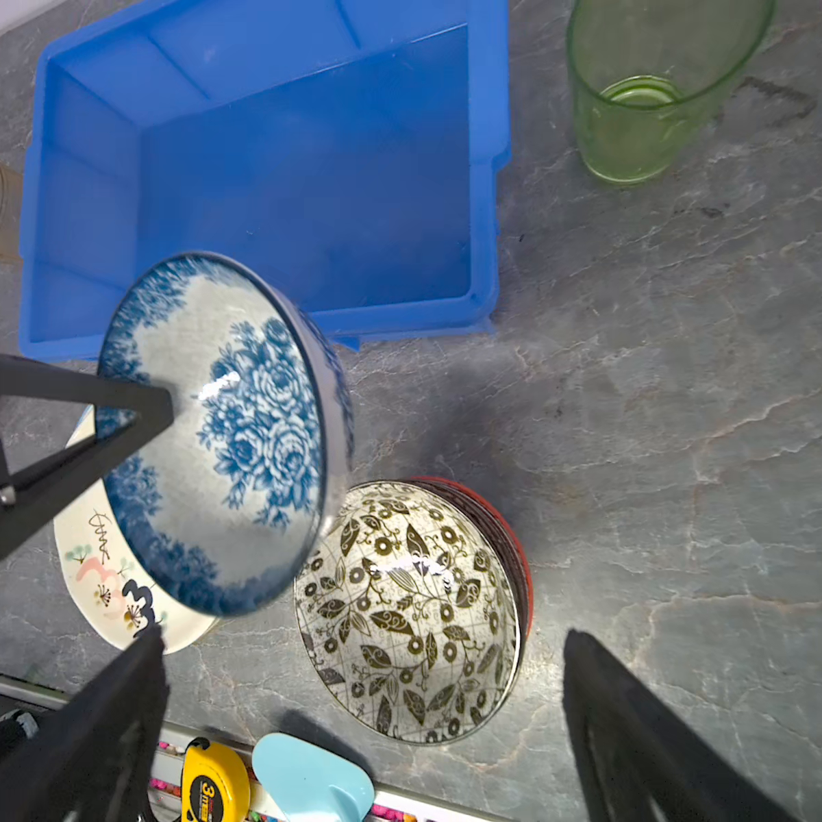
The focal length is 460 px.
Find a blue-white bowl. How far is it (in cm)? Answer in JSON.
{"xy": [226, 501], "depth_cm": 20.3}
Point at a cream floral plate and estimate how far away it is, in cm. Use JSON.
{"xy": [404, 597], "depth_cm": 27.3}
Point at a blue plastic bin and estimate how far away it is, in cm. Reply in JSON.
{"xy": [294, 135], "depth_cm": 39.1}
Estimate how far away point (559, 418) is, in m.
0.301
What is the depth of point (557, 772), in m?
0.286
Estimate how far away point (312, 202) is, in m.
0.379
